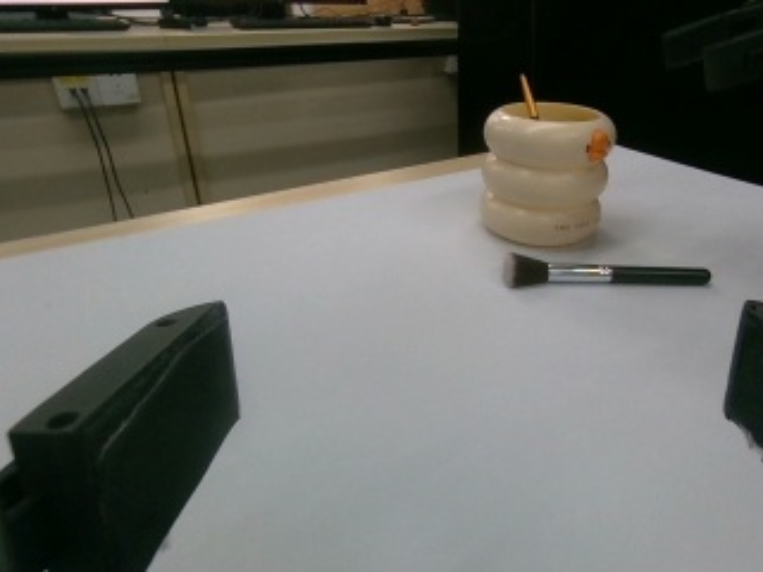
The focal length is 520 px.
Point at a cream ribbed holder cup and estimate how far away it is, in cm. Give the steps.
Position in the image: (547, 170)
Endpoints: (482, 170), (606, 177)
Size in the image = sqrt((606 - 482)**2 + (177 - 170)**2) = 124 px
Physical size ~ 9.6 cm
Depth = focal length * physical size / size in the image = 520 * 9.6 / 124 = 40.3 cm
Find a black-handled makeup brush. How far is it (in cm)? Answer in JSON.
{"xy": [606, 272], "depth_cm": 36.6}
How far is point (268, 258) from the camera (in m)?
0.396
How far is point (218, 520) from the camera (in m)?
0.200
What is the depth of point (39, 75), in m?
0.894
